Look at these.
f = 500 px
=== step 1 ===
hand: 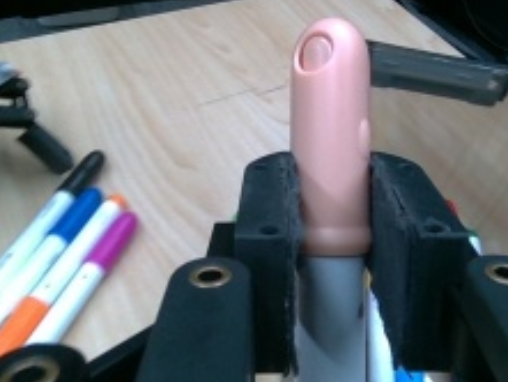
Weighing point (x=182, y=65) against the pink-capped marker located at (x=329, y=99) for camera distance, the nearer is the pink-capped marker located at (x=329, y=99).
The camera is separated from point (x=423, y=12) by 164.2 centimetres.
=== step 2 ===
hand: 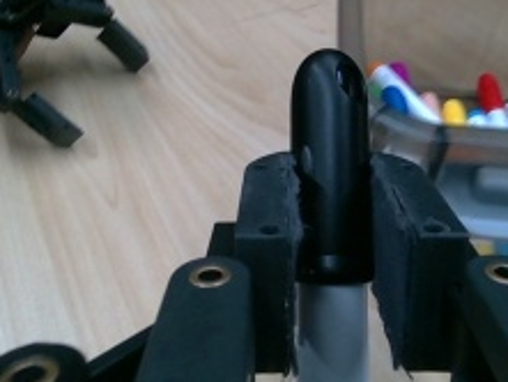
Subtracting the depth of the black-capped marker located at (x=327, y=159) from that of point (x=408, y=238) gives -2.5 centimetres.
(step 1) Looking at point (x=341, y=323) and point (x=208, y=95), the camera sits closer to point (x=341, y=323).
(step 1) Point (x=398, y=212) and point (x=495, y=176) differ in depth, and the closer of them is point (x=398, y=212).
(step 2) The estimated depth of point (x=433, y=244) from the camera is 7.2 centimetres.
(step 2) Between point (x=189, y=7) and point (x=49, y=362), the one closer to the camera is point (x=49, y=362).
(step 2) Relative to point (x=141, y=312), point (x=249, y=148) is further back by 8.0 centimetres.
